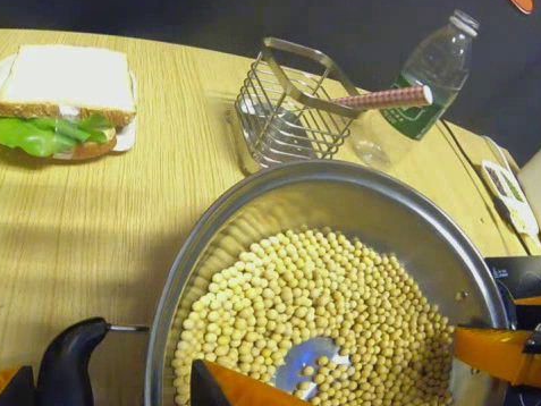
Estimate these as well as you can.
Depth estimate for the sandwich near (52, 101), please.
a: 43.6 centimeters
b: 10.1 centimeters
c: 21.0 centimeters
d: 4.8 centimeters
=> c
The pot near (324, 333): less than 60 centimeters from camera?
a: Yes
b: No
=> a
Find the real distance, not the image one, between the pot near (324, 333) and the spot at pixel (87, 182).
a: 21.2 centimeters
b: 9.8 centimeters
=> a
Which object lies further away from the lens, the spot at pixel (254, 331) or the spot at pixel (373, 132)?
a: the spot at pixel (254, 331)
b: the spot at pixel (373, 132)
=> b
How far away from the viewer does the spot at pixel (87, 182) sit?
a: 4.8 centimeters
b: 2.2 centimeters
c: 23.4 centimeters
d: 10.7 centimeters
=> c
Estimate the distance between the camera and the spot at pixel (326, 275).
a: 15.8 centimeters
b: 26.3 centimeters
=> b
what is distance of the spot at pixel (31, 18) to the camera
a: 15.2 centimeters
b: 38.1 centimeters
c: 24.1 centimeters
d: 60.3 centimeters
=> b
